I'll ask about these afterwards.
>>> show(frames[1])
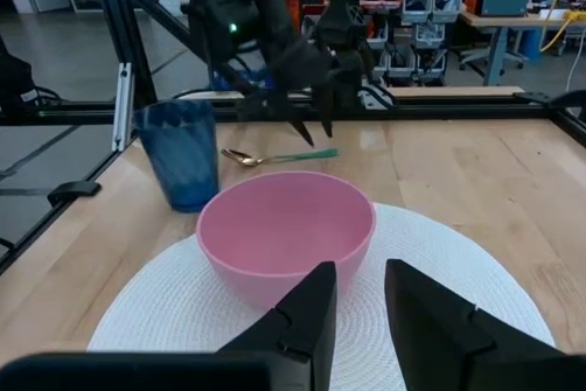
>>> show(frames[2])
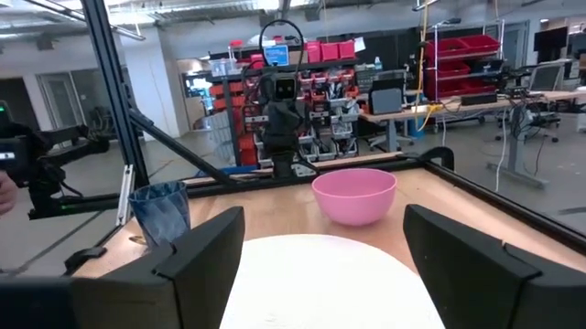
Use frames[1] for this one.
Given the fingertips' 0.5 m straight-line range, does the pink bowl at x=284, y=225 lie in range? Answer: yes
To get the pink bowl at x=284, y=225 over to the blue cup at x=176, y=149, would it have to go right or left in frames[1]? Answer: left
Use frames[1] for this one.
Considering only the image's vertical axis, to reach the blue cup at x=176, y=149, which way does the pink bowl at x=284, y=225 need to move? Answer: up
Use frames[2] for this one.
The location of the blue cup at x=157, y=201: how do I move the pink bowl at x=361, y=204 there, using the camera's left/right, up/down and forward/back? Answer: left by 0.311 m, up by 0.006 m, back by 0.019 m
